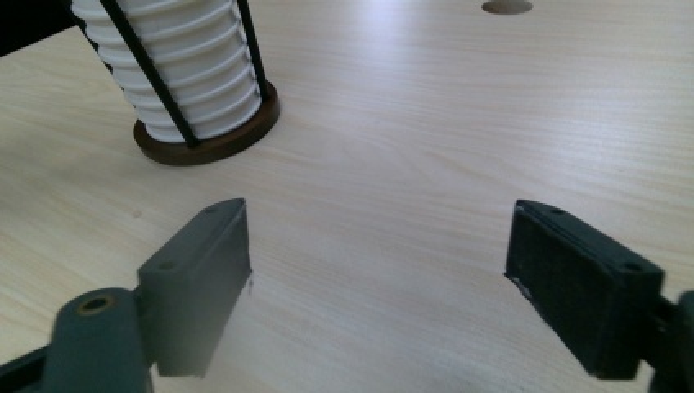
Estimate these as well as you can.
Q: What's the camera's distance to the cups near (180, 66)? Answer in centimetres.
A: Its depth is about 20.2 cm.
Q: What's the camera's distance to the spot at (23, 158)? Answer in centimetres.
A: Its depth is about 26.9 cm.
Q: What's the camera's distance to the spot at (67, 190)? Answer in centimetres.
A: Its depth is about 23.5 cm.
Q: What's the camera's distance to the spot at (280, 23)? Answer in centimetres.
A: Its depth is about 40.4 cm.
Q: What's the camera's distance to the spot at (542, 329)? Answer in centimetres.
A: Its depth is about 13.7 cm.
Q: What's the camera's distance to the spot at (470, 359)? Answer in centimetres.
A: Its depth is about 13.3 cm.
